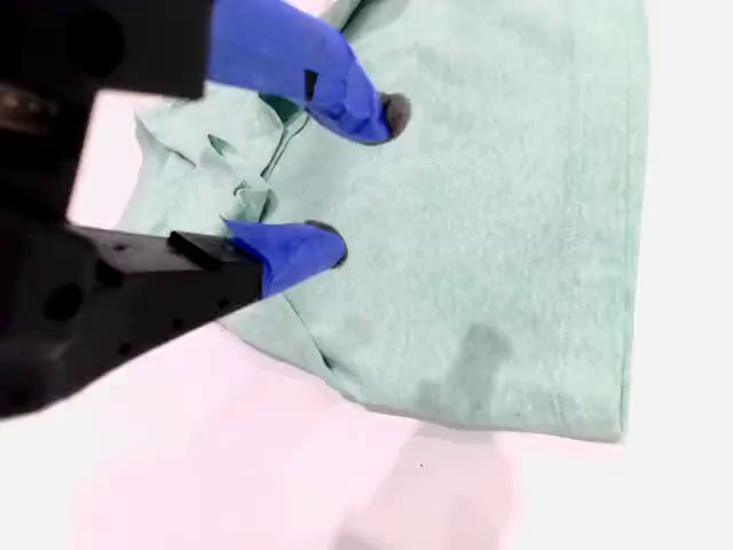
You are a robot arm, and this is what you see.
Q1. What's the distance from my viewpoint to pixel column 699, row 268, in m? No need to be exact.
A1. 0.14 metres.

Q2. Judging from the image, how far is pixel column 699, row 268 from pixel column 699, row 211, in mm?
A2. 19 millimetres.

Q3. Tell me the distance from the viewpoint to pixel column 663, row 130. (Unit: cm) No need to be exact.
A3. 16 centimetres.

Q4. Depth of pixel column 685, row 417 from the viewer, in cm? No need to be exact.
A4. 14 centimetres.

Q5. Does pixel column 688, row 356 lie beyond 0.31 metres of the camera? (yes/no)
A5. No.

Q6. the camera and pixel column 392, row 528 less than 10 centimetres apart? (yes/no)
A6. No.

